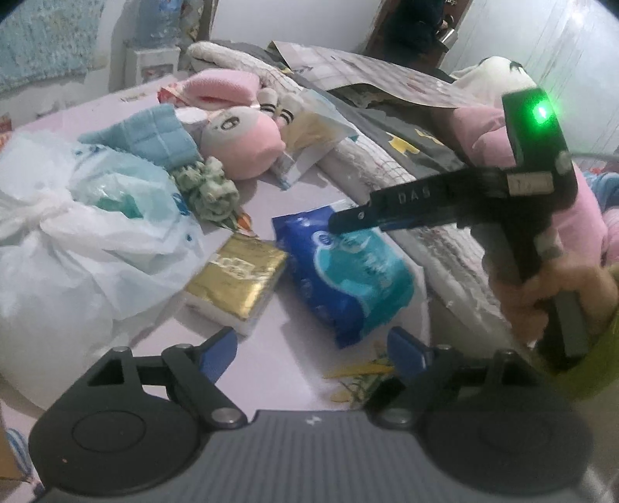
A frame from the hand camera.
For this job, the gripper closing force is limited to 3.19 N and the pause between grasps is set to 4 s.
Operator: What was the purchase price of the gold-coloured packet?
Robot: The purchase price cannot be determined from the photograph.
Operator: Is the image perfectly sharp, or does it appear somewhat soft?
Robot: The image appears somewhat soft, with limited fine detail.
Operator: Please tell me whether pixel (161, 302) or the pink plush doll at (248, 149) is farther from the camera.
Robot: pink plush doll at (248, 149)
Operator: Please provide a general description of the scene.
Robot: A cluttered, pale table holds a knotted plastic bag, several packets, folded or bunched cloths and a pink plush item. On the right, a hand holds a black device with a lit green light, and black gripper jaws are visible along the bottom edge. Fabrics and other household items lie behind the table.
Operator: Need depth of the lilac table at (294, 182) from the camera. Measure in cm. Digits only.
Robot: 34.5
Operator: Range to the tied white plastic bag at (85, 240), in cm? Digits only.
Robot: 12.9
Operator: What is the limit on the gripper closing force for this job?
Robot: 3.19 N
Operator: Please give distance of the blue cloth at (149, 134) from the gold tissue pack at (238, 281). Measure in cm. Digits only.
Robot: 17.0
